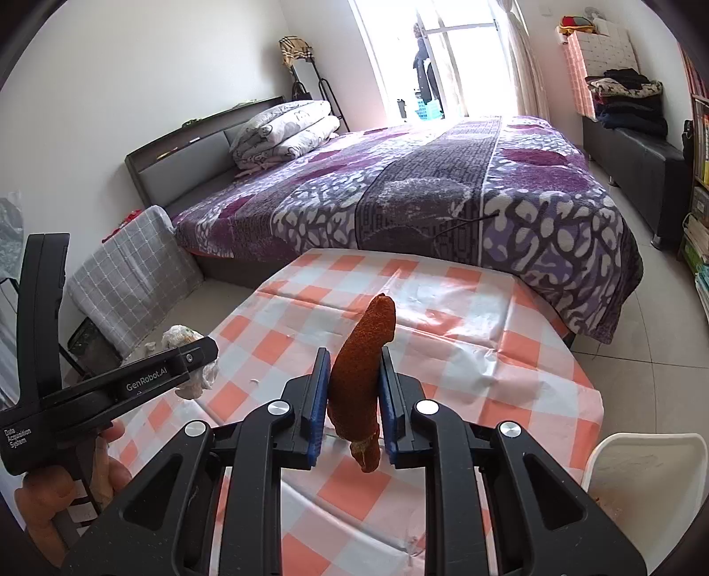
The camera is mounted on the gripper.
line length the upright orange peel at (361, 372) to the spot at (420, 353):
224 mm.
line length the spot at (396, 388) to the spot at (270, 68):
2798 mm.
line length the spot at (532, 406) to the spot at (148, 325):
1514 mm.
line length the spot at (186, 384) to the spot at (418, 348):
256 mm.
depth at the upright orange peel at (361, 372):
109 mm.
